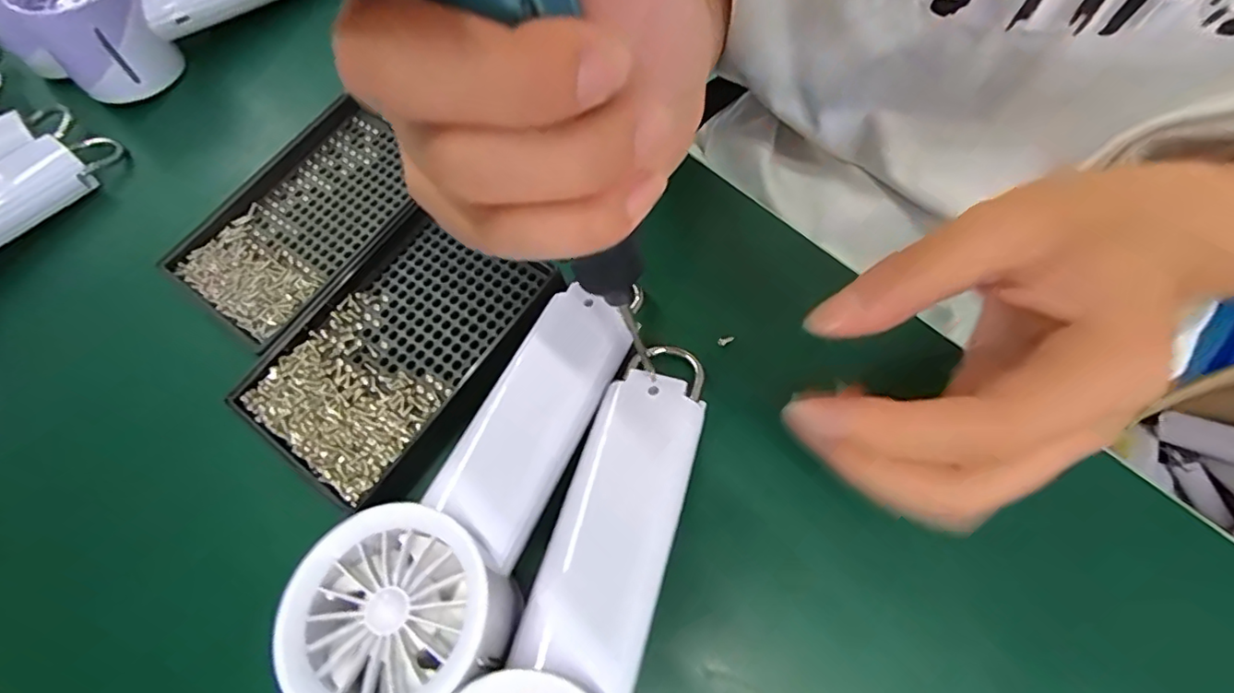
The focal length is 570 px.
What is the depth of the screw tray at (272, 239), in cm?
30.0
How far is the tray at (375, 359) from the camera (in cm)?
25.7
